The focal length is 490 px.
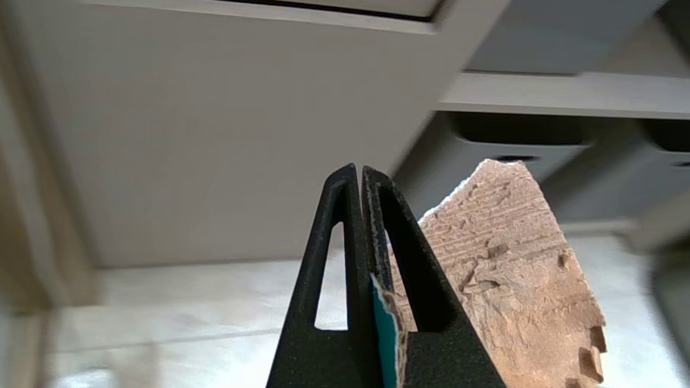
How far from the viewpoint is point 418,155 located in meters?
0.825

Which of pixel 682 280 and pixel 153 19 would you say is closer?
pixel 153 19

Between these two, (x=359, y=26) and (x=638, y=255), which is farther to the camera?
(x=638, y=255)

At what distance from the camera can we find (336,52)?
463 millimetres

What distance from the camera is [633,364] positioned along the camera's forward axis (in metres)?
1.055

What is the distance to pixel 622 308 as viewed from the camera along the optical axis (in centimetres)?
111.7

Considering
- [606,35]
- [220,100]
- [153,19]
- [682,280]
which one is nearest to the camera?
[153,19]

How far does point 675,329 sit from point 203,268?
992 millimetres

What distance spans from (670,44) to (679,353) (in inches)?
26.17

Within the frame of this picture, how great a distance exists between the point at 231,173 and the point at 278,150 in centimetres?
7.2

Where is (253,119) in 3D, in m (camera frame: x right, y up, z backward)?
(-0.099, 0.080, -0.527)

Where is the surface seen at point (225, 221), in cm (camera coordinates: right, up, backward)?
(-18.0, -4.0, -72.7)

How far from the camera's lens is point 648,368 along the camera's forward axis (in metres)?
1.063

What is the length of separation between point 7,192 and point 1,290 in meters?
0.165

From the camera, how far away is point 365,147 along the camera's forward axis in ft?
2.027

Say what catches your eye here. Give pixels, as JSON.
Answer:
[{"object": "torn cardboard scrap", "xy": [513, 289]}]

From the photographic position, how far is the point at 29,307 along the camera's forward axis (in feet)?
2.129

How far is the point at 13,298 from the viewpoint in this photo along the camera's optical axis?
23.50 inches
